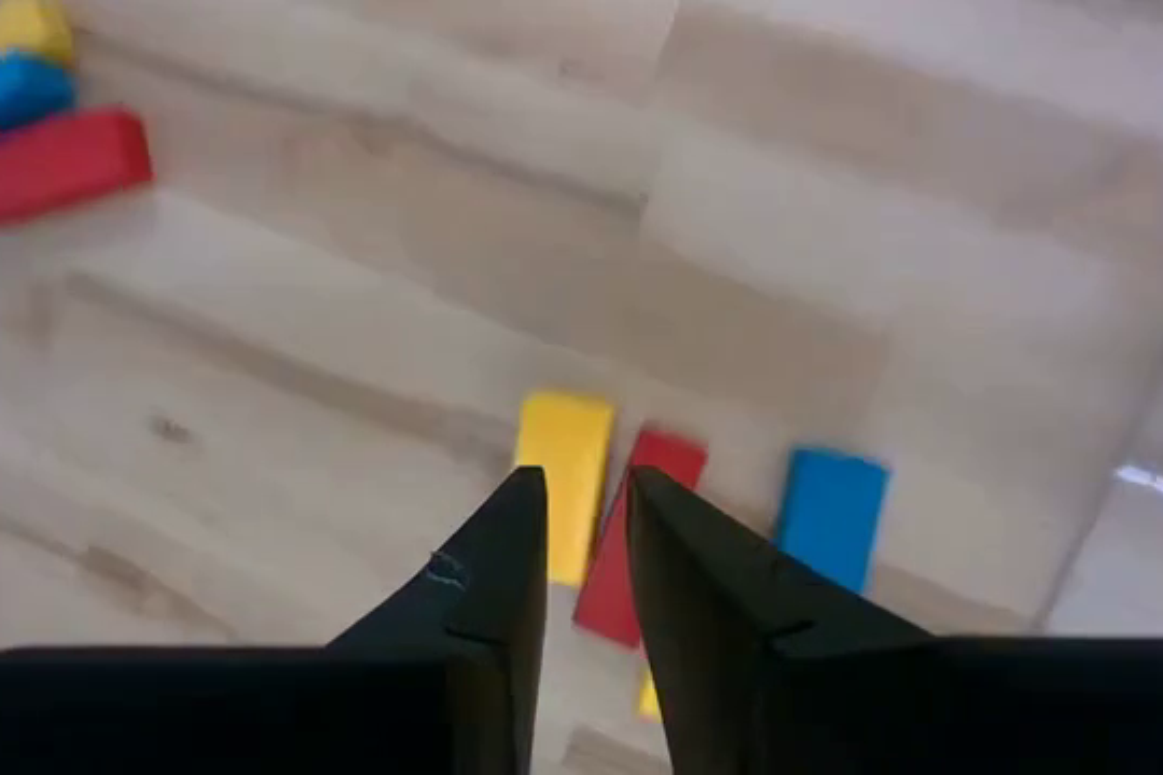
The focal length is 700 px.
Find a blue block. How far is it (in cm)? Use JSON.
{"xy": [16, 89], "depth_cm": 27.1}
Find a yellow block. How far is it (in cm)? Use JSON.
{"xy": [567, 420], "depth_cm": 23.0}
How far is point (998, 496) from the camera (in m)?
0.235
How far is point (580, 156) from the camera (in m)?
0.255
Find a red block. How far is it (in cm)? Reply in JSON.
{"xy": [41, 168], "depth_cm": 27.9}
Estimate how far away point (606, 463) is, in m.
0.236
